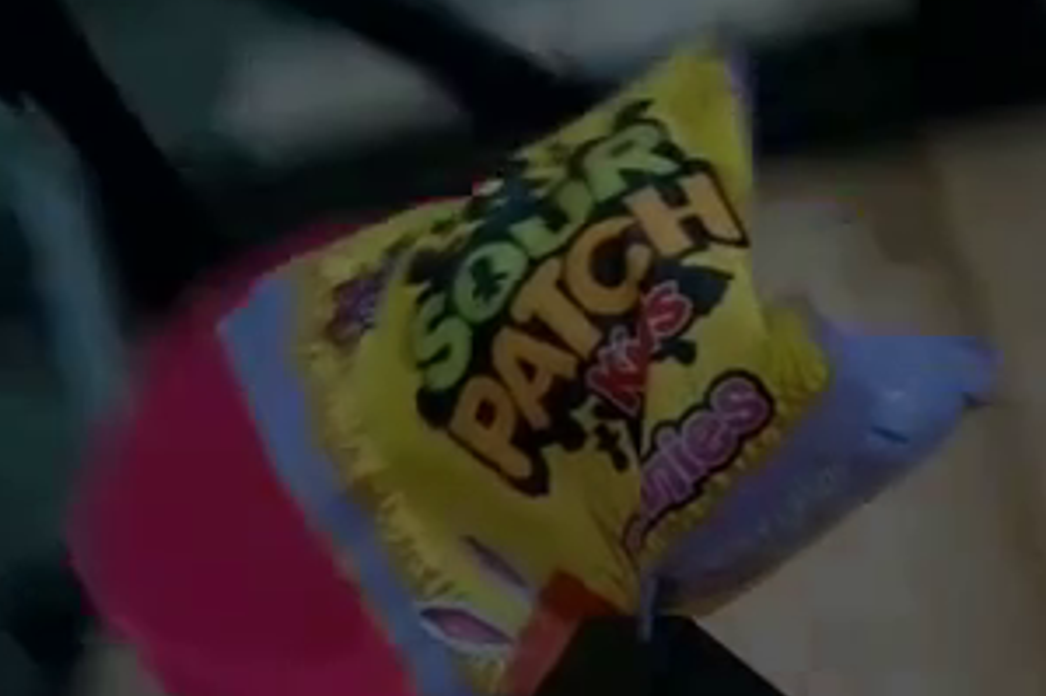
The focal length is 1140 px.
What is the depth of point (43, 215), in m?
0.464
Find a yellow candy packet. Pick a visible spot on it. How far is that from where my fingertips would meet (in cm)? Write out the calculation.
Where the fingertips would meet: pixel (648, 661), depth ~ 10.9 cm
Yellow candy packet: pixel (582, 341), depth ~ 10.9 cm
Forward = object depth - fingertip depth = 10.9 - 10.9 = 0.0 cm
Right of the fingertips ~ -0.6 cm
Down from the fingertips ~ -3.1 cm
Total distance = sqrt(forward**2 + right**2 + down**2) = sqrt(0.0**2 + (-0.6)**2 + (-3.1)**2) = 3.2 cm
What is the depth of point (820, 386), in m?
0.103
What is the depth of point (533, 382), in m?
0.111
